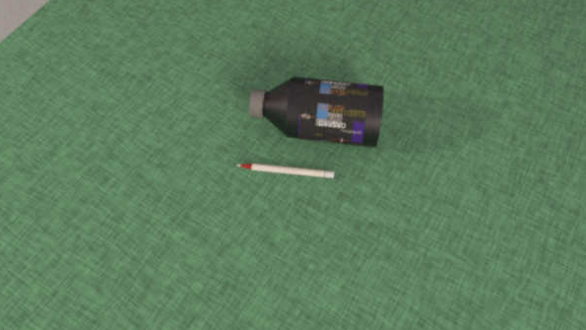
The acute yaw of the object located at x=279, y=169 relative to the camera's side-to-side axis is 7 degrees.
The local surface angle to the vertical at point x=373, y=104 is 80 degrees.
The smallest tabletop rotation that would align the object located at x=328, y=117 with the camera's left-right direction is 8 degrees.
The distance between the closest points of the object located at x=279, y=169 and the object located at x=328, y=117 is 0.029 m.
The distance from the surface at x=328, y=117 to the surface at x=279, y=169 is 0.077 m.
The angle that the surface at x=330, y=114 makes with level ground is 36 degrees.
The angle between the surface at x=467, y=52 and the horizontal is 0 degrees.
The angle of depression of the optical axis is 66 degrees.
